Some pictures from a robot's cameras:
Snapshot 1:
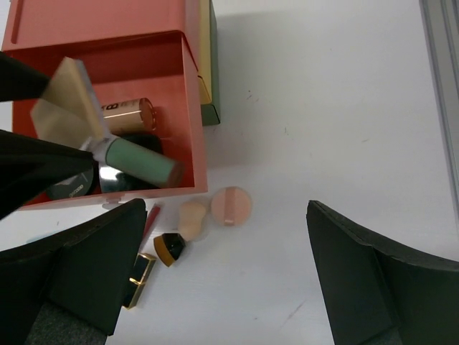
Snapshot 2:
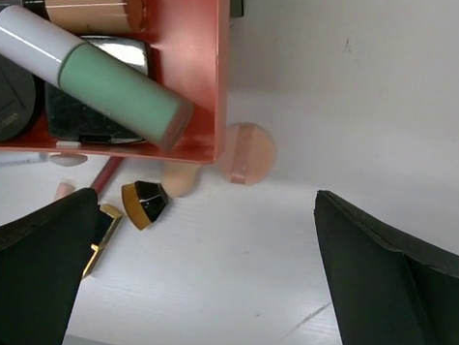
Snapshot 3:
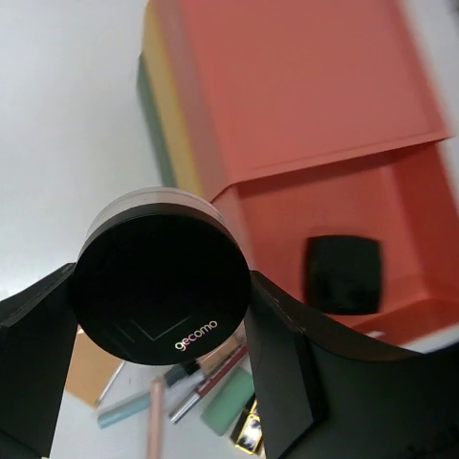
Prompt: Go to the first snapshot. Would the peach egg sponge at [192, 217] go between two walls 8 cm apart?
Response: Yes.

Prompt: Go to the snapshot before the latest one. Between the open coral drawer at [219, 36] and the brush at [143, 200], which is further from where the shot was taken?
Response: It would be the brush.

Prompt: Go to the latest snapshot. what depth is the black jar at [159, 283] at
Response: Roughly 12.6 cm.

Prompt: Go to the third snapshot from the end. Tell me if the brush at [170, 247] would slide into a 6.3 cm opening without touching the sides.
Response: Yes.

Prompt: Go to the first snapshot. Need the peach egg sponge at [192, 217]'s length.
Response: Probably 5.8 cm.

